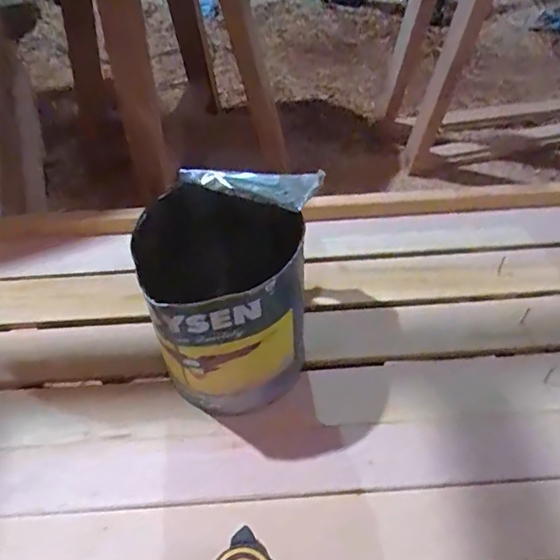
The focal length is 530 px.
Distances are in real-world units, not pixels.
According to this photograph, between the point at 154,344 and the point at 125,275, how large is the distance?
0.12 metres

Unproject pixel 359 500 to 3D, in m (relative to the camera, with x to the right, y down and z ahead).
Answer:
(0.078, 0.217, 0.522)

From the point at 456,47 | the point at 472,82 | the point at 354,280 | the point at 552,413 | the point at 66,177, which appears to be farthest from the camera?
the point at 472,82

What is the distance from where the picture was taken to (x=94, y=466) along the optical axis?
1.799ft

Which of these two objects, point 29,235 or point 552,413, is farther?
point 29,235

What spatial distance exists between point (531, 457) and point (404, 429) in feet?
0.41

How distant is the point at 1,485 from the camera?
54.1 centimetres

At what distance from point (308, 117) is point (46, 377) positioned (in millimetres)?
897

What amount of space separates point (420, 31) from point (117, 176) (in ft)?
2.33

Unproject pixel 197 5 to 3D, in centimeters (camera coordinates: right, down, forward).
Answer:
(-16.5, -54.5, 105.9)

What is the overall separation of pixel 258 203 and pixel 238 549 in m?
0.32

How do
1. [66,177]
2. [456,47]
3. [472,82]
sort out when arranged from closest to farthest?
[456,47] < [66,177] < [472,82]

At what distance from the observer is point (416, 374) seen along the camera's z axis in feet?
1.96

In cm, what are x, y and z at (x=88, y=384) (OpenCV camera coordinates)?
(-22.4, 12.2, 62.3)

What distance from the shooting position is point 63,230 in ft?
2.43

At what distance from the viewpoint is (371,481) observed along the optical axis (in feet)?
1.75

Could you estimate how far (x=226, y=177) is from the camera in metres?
0.52

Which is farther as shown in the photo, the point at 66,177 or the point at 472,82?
the point at 472,82

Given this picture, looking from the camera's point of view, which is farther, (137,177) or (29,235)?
(137,177)

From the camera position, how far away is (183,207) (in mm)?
514

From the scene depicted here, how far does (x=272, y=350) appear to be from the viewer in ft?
1.71

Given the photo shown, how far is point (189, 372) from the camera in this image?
20.38 inches

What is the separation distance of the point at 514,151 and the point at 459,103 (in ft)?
0.59
